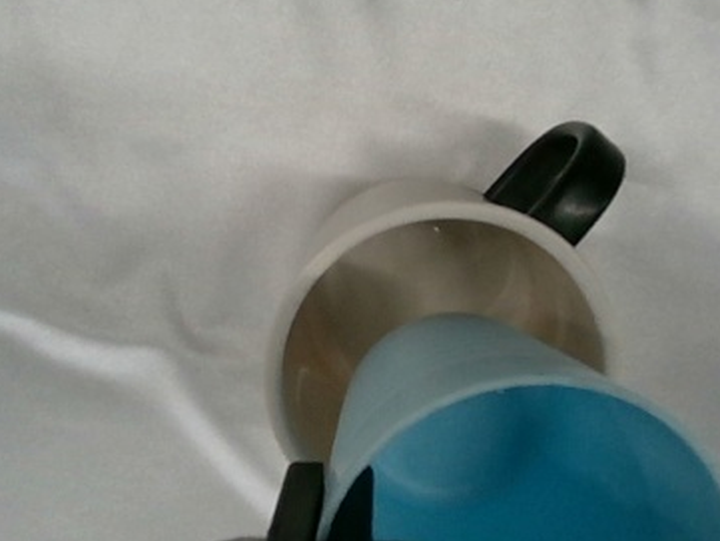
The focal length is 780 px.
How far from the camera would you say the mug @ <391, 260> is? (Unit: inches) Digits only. 11.0
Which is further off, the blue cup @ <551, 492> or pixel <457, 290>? pixel <457, 290>
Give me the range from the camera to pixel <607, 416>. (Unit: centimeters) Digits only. 17.8
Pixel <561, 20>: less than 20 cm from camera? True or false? false
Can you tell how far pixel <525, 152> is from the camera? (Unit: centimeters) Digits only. 24.8
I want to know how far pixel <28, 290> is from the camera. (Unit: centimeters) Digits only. 28.4
